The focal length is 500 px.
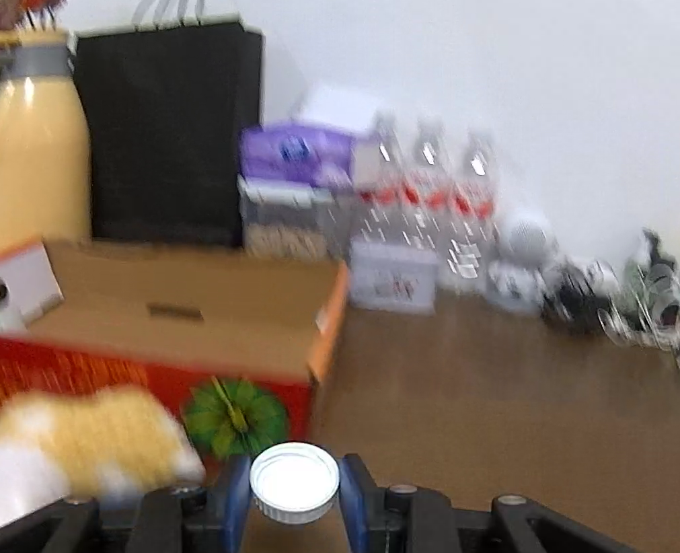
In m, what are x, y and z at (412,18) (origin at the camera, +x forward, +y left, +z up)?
(0.606, -0.102, 0.349)

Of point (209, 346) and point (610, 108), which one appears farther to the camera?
point (610, 108)

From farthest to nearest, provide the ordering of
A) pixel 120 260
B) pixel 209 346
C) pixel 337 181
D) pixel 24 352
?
1. pixel 337 181
2. pixel 120 260
3. pixel 209 346
4. pixel 24 352

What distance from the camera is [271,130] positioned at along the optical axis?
555mm

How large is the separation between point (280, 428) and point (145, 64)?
0.510 metres

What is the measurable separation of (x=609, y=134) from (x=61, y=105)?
2.277ft

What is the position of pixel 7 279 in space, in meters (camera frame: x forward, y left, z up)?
(0.401, 0.313, 0.007)

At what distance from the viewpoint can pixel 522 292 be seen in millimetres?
634

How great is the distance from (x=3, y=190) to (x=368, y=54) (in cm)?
48.0

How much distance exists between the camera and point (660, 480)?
11.29 inches

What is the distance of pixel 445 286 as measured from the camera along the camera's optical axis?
659mm

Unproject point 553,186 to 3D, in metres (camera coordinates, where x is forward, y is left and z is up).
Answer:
(0.645, -0.296, 0.131)

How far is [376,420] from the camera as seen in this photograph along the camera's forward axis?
1.098 ft

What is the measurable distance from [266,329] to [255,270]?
5.7cm

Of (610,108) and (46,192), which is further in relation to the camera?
(610,108)

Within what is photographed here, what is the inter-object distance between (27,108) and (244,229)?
0.291 meters

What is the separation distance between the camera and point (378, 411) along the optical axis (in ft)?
1.143

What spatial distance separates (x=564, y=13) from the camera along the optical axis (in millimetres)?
578

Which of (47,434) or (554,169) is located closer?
(47,434)

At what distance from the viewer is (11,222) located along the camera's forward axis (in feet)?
1.519

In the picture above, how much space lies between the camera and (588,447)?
1.067ft

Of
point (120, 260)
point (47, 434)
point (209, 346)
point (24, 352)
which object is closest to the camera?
point (47, 434)

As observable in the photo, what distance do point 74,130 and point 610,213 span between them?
2.297 ft
